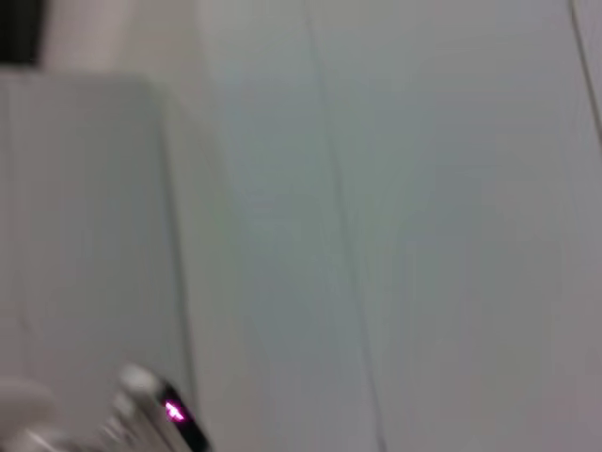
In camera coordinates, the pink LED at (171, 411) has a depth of 428 millimetres.
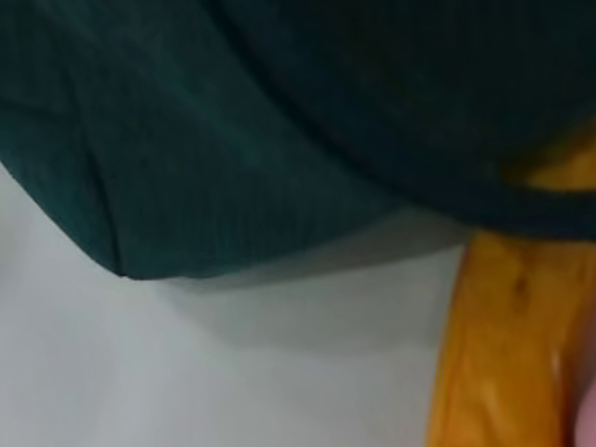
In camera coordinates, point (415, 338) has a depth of 339 millimetres.
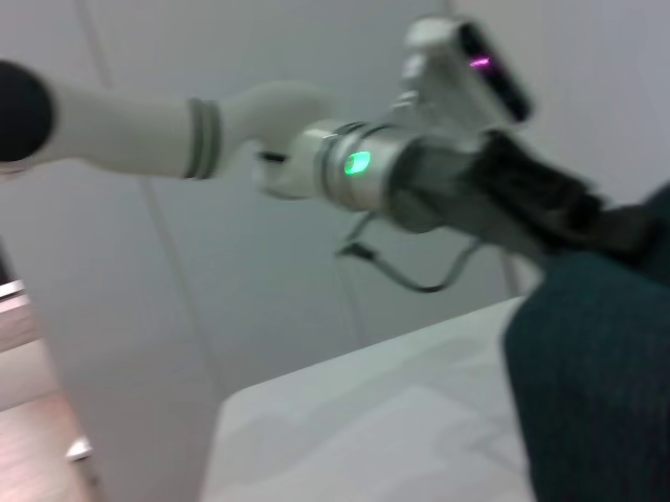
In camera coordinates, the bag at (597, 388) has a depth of 200 millimetres.
